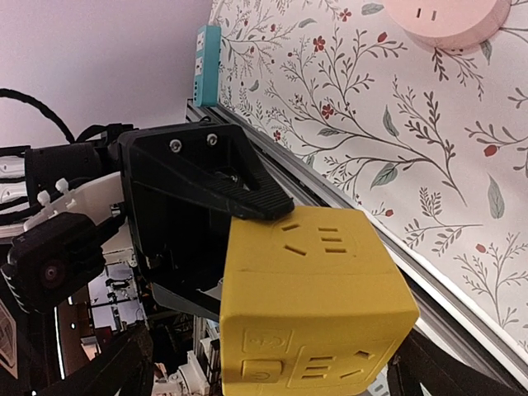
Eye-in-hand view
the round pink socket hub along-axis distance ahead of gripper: 11 cm
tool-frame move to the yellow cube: right: 1 cm; up: 3 cm; back: 1 cm
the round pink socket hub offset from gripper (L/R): right: 12 cm
